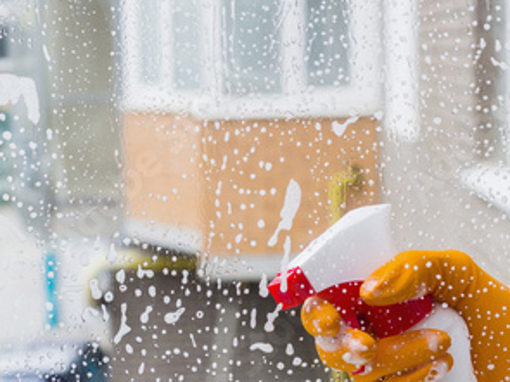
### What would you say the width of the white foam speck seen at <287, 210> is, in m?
0.01 m

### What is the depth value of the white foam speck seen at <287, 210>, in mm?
819 mm

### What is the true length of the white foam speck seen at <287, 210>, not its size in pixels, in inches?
2 in

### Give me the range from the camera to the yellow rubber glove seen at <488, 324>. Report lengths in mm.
775 mm

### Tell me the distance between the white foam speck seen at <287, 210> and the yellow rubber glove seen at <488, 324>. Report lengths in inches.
6 in

